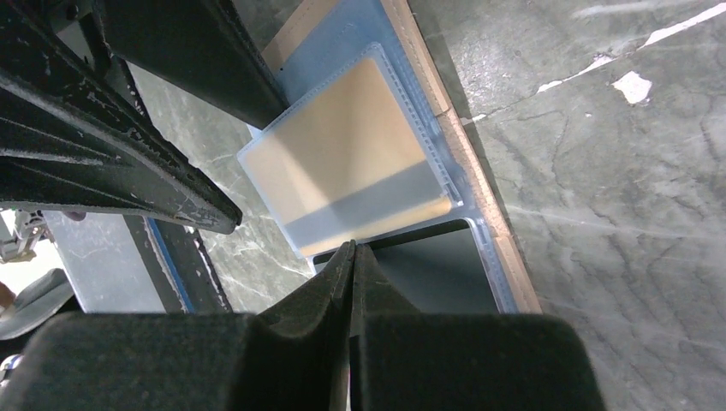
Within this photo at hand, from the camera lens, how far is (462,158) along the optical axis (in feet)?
0.388

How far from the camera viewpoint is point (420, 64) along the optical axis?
116 mm

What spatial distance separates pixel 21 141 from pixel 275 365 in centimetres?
9.9

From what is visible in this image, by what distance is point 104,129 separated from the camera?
8.9 cm

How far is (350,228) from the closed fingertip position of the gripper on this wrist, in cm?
1.1

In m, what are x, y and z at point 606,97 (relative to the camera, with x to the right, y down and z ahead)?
(0.059, -0.027, 0.092)

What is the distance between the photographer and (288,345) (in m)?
0.043

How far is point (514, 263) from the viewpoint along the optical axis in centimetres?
12.0

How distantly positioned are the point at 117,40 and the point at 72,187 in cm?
5.9

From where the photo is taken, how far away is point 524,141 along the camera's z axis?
4.22 inches

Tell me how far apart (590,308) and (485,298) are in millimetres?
31

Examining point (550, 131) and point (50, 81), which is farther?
point (550, 131)

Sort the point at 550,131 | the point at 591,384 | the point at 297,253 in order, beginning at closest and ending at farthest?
the point at 591,384, the point at 550,131, the point at 297,253

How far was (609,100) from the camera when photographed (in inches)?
3.61

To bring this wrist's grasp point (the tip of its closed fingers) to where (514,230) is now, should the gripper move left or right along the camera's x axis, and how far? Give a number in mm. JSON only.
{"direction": "right", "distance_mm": 51}

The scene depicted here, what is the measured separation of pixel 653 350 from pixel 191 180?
0.456ft

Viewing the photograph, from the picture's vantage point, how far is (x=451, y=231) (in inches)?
5.00

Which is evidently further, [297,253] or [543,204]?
[297,253]

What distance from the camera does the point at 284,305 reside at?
3.27 inches

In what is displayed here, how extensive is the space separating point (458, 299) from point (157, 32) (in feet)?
0.469

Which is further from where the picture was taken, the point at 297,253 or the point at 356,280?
the point at 297,253

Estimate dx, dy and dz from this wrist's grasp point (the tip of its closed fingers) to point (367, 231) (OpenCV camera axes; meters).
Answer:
(0.005, -0.007, 0.001)

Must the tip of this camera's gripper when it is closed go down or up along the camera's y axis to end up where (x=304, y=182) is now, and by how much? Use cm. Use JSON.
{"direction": "up", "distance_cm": 2.8}

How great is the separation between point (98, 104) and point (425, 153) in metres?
0.090

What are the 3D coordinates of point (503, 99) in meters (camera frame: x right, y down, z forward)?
(0.039, -0.030, 0.107)

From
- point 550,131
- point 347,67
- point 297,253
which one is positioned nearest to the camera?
point 550,131

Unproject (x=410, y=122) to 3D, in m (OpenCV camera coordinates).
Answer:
(0.013, -0.027, 0.122)
